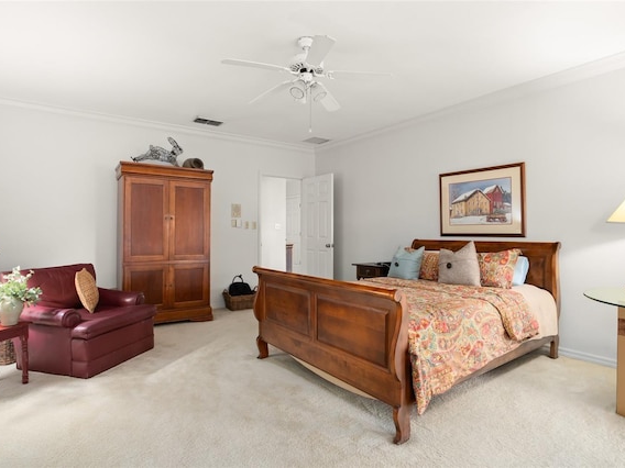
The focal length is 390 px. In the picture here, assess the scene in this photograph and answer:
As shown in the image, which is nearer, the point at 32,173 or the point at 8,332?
the point at 8,332

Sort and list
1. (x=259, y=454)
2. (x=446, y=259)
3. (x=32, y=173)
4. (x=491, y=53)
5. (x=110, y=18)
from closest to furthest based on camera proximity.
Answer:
(x=259, y=454) → (x=110, y=18) → (x=491, y=53) → (x=446, y=259) → (x=32, y=173)

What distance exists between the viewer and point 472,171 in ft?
14.2

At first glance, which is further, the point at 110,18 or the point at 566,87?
the point at 566,87

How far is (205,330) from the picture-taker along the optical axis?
4.60 meters

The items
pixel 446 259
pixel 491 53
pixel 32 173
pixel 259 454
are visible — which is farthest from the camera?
pixel 32 173

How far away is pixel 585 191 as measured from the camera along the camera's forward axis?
3443 mm

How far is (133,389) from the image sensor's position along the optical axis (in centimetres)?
290

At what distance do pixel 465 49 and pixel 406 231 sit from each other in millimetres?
2472

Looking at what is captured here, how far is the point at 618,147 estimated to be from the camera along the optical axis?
3.25 metres

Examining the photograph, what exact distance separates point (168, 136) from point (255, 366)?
3520 mm

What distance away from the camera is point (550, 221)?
369 centimetres

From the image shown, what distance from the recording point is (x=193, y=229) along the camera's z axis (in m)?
5.01

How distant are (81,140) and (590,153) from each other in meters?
5.52

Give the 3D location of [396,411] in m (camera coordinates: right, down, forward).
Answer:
(0.47, 0.99, 2.16)

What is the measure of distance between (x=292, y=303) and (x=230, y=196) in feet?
10.5

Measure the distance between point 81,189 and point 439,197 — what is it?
4389 mm

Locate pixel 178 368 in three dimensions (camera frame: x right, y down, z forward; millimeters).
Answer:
(-1136, 1147, 3330)

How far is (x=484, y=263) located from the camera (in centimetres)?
373

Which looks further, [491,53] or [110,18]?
[491,53]

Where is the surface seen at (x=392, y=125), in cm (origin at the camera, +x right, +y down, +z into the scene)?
(109, -148, 527)

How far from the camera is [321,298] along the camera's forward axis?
2.81 meters

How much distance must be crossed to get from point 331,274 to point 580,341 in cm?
336
